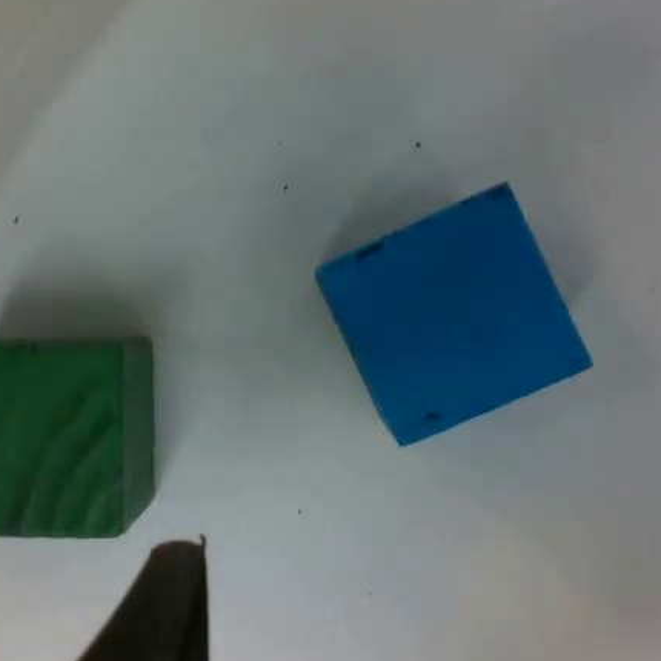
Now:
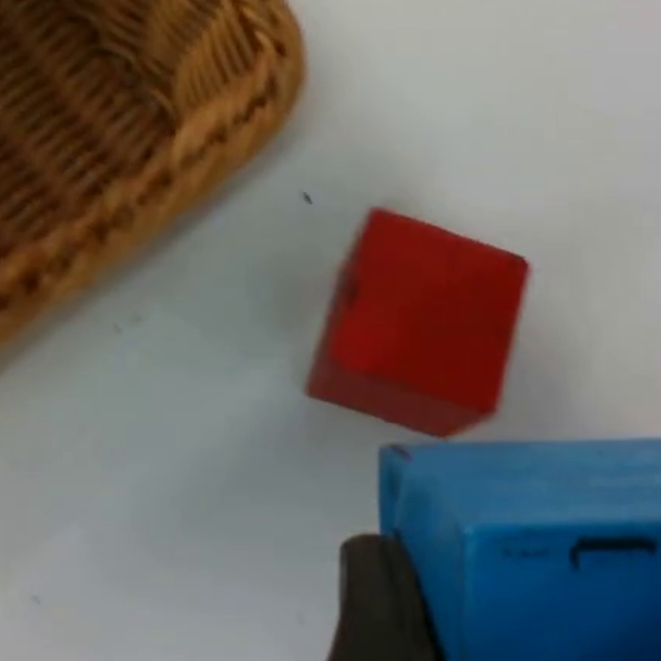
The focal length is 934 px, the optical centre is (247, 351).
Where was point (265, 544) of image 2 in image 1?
[239, 122]
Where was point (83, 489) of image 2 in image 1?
[37, 103]
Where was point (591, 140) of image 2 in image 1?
out of view
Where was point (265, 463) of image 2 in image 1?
[222, 34]
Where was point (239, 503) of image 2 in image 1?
[202, 84]
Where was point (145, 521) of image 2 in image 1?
[108, 124]
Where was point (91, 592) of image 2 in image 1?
[70, 205]
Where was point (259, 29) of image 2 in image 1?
out of view
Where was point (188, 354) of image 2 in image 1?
out of view
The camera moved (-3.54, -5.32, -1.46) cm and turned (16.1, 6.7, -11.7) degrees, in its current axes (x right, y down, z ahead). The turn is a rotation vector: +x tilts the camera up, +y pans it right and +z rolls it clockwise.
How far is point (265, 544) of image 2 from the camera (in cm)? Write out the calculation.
Match in image 1: (239, 122)
Lens distortion: small
With the camera's turn undone = (239, 122) rotated by (-16.1, -6.7, 11.7) degrees = (150, 379)
Shift in y = 379 - 544 = -165 px
Pixels from centre = 379 - 351 = 28 px
Depth = (focal length · move down - pixels from centre · move ahead) / shift = (934 · (-5.32) - 28 · (-1.46)) / (-165) = (-4968.88 - (-40.88)) / (-165) = -4928 / (-165) = 29.9 cm
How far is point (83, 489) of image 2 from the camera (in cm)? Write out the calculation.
Match in image 1: (37, 103)
Lens distortion: small
With the camera's turn undone = (37, 103) rotated by (-16.1, -6.7, 11.7) degrees = (-42, 318)
Shift in y = 318 - 489 = -171 px
Pixels from centre = 318 - 351 = -33 px
Depth = (focal length · move down - pixels from centre · move ahead) / shift = (934 · (-5.32) - (-33) · (-1.46)) / (-171) = (-4968.88 - 48.18) / (-171) = -5017.06 / (-171) = 29.3 cm
